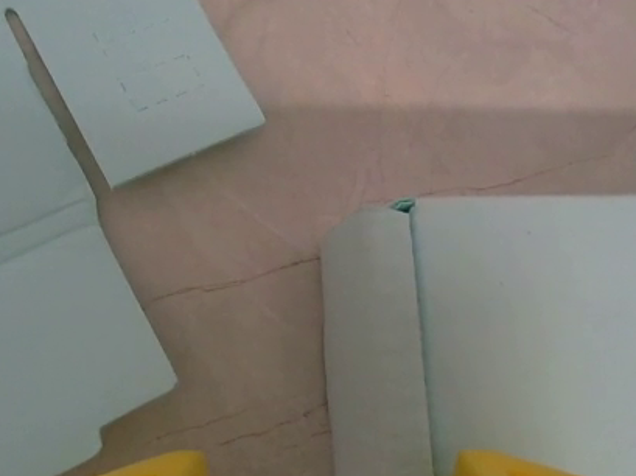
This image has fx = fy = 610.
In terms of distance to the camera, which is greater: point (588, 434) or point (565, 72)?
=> point (565, 72)
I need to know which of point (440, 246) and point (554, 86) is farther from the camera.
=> point (554, 86)
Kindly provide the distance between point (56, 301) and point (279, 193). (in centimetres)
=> 5.0 cm
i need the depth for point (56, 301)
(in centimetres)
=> 11.5 cm
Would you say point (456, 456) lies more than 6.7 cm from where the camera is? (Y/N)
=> Y
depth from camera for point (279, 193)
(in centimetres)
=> 13.5 cm
